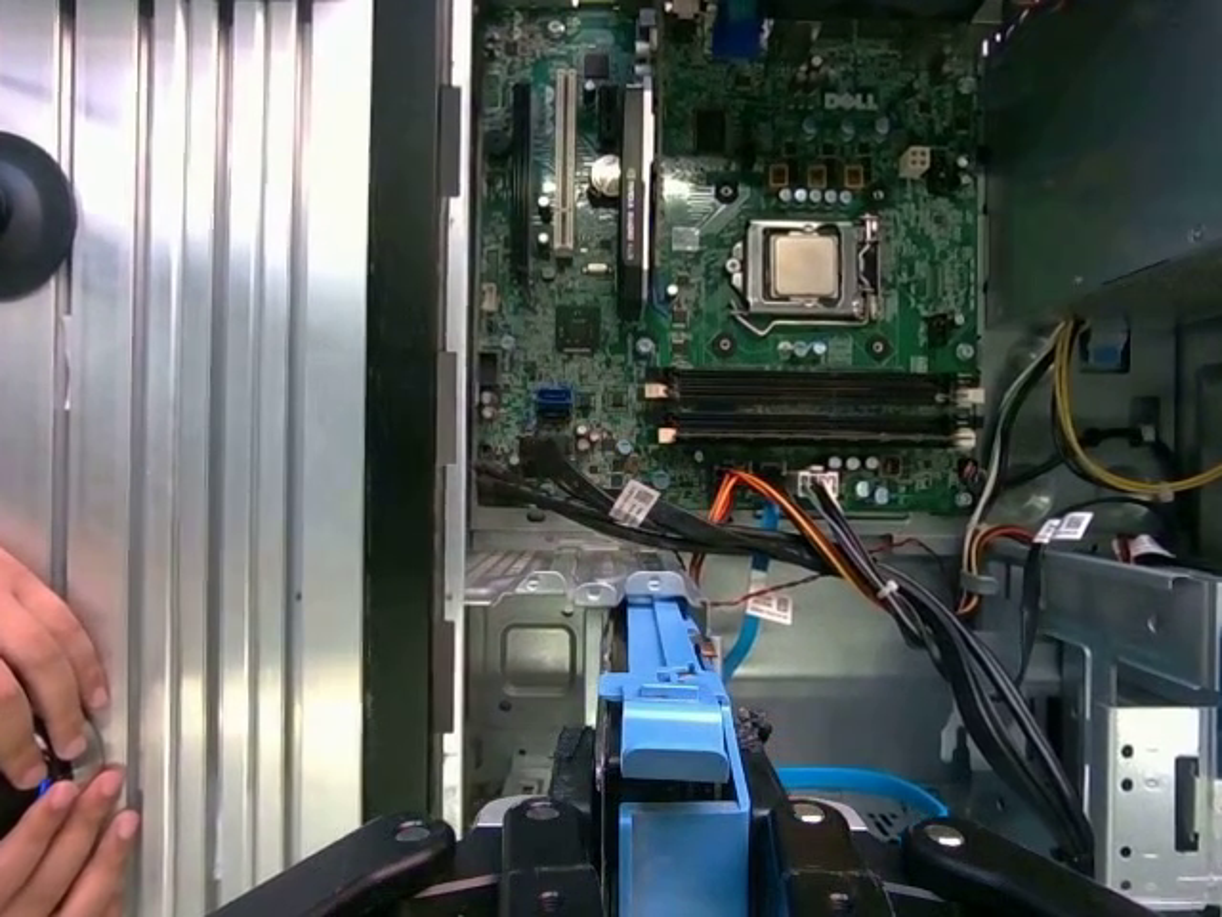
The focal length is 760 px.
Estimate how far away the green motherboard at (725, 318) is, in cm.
37.2
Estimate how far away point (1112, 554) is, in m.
0.346
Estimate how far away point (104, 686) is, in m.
0.376
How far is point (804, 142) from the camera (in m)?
0.366
